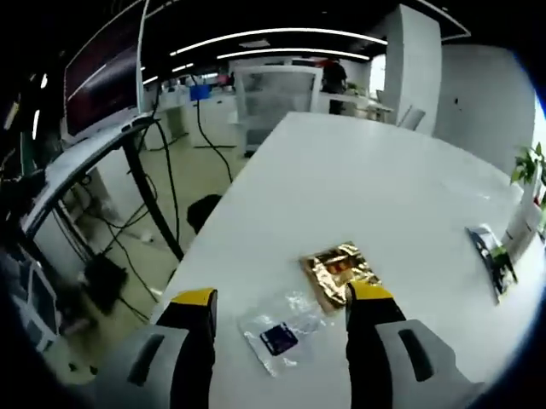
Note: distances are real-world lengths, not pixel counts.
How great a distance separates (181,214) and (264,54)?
5221 mm

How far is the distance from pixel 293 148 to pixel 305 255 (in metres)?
0.28

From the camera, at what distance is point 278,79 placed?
28.63 inches

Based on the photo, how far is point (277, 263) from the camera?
6.61 inches

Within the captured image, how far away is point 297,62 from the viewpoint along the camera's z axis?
3492mm

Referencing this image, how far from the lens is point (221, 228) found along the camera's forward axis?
0.21 meters

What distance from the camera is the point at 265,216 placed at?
22.2 cm

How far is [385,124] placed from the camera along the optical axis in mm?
691

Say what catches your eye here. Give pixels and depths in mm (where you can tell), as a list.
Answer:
- gold sachet (339,271): 155 mm
- clear sachet (278,334)
- white table (367,187): 264 mm

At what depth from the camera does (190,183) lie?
5.627ft

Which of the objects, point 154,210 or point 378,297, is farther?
point 154,210

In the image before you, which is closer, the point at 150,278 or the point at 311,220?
the point at 311,220

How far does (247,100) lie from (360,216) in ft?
2.81

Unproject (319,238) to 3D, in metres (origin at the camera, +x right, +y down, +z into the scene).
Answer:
(0.047, 0.037, 0.191)

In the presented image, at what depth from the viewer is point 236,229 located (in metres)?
0.20

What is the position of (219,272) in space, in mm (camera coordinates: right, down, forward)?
(-55, 65, 160)

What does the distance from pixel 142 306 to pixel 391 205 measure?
1.20 metres

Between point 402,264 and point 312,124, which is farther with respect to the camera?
point 312,124
